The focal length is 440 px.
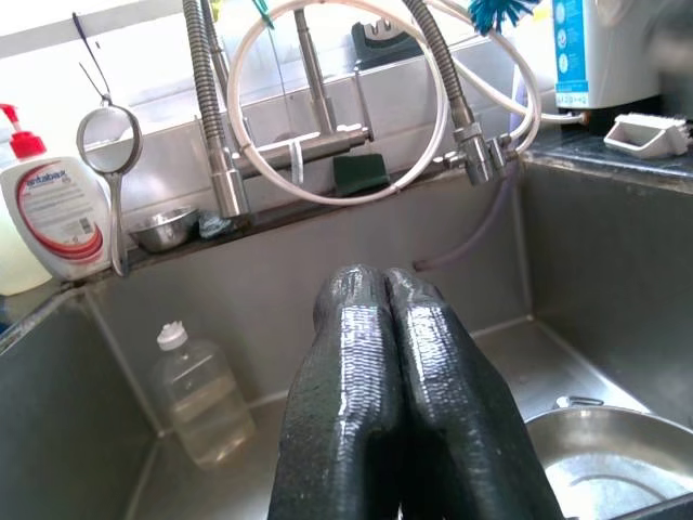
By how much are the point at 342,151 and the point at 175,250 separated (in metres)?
0.23

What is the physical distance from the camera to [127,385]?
519 mm

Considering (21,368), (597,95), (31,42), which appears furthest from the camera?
(31,42)

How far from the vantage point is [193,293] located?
51.4cm

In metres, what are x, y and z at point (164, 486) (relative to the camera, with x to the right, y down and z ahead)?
(-0.209, 0.258, 0.480)

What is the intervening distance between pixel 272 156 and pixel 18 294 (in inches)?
13.20

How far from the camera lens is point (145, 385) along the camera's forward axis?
1.750ft

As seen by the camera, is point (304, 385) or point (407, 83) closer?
point (304, 385)

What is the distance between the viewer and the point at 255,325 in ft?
1.76

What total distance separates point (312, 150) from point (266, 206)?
3.86 inches

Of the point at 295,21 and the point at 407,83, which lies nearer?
the point at 295,21

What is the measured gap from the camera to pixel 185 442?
0.48 m

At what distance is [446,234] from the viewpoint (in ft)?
1.76

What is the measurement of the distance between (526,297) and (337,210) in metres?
0.28

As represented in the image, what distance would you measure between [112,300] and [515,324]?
0.51 m

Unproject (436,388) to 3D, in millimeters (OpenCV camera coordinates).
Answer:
(12, 18, 60)

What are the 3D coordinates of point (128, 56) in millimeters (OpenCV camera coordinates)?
(-292, -266, 565)

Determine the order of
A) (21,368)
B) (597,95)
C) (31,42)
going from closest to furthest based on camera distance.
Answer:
(21,368) < (597,95) < (31,42)

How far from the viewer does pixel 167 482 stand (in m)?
0.48

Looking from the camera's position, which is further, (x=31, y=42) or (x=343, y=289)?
(x=31, y=42)

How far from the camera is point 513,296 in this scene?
0.57m

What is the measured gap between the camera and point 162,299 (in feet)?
1.68

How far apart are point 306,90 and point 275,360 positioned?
1.114 ft
